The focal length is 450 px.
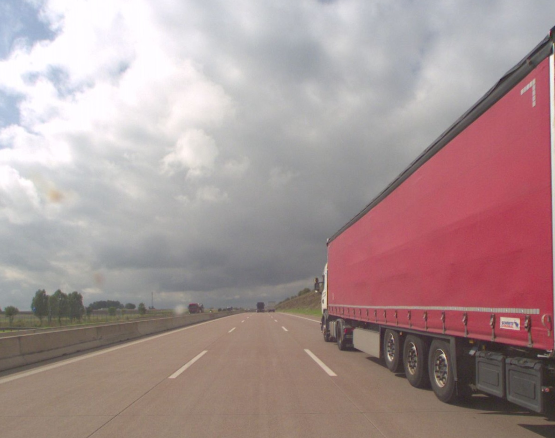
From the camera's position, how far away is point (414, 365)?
798 cm

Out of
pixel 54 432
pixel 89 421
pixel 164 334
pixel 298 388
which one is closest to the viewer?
pixel 54 432

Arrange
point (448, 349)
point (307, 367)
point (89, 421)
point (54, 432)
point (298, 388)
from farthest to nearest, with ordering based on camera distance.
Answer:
1. point (307, 367)
2. point (298, 388)
3. point (448, 349)
4. point (89, 421)
5. point (54, 432)

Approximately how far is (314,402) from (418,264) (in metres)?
2.94

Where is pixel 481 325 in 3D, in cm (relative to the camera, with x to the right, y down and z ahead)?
(249, 130, 553)

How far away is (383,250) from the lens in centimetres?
999

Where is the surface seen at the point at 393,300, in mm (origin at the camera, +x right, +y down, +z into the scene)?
(2364, 1675, 9284)

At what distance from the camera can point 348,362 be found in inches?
455

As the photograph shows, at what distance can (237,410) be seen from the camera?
6.23m

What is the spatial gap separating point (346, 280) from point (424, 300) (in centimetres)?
686

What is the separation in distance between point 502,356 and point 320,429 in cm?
233

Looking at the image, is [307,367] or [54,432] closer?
[54,432]

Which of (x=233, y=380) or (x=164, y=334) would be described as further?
(x=164, y=334)

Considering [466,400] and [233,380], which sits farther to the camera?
[233,380]

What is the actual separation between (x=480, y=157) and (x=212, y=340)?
615 inches

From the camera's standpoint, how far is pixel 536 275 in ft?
15.0

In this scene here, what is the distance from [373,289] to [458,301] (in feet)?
15.6

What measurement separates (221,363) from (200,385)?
3369 millimetres

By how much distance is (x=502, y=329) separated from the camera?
5097 mm

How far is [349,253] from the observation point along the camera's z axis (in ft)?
45.3

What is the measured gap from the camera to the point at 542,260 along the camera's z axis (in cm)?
452

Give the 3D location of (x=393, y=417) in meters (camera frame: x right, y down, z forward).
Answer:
(1.57, 2.63, 5.81)

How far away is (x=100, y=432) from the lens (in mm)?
5081
